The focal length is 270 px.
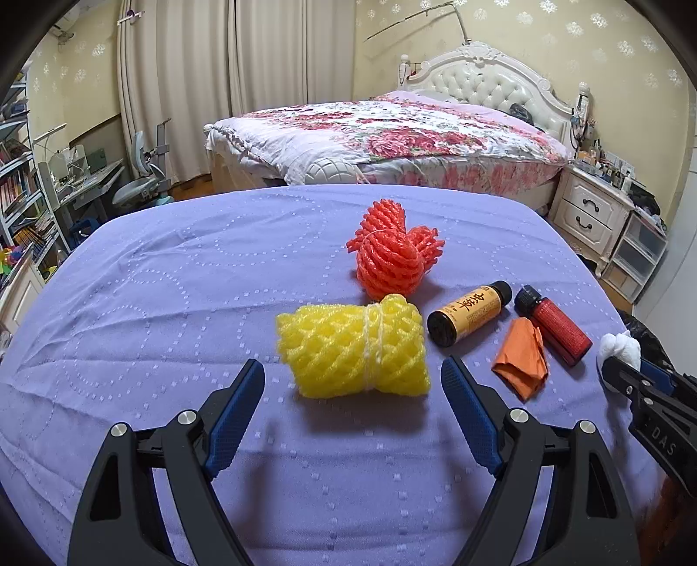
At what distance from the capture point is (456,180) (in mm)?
653

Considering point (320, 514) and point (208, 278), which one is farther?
point (208, 278)

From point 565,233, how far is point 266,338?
188.2cm

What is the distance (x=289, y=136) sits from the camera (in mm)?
526

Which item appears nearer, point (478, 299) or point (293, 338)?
point (293, 338)

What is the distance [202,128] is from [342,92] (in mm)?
1611

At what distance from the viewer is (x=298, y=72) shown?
6.624 ft

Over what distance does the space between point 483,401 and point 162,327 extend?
210mm

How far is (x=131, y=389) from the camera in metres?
0.126

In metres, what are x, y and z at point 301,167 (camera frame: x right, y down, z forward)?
(-0.093, -0.230, 0.446)

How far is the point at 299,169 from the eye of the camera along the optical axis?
1.468ft

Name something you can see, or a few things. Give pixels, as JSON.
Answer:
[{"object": "yellow foam net", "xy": [353, 348]}]

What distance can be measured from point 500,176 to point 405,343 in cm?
94.1

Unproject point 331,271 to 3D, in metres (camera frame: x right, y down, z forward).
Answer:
(-0.017, -0.017, 0.211)

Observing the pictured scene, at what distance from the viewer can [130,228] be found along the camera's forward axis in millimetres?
294

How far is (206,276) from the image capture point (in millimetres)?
208

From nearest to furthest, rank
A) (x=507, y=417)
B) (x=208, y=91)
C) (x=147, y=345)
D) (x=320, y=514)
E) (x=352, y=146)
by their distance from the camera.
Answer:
(x=507, y=417) < (x=320, y=514) < (x=147, y=345) < (x=352, y=146) < (x=208, y=91)

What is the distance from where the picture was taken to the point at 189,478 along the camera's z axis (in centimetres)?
4.5
